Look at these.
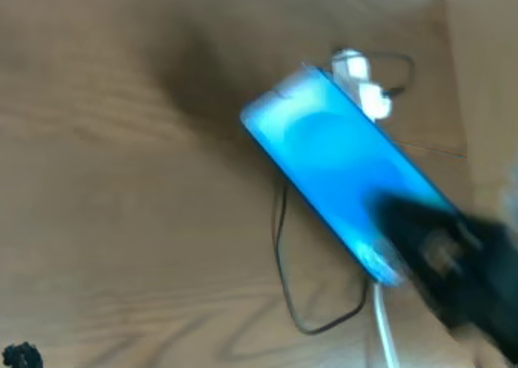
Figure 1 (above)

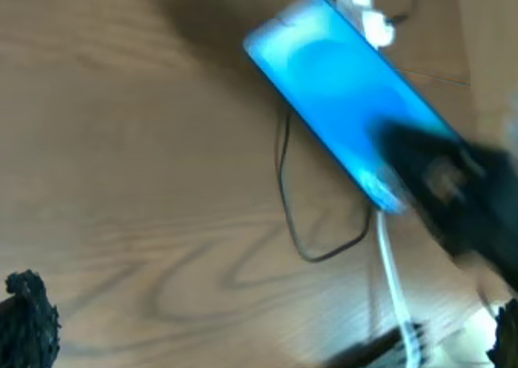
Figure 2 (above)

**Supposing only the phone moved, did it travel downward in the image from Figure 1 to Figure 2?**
No.

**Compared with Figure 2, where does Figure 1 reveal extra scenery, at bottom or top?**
Top.

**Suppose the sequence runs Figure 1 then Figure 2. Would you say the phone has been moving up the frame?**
Yes.

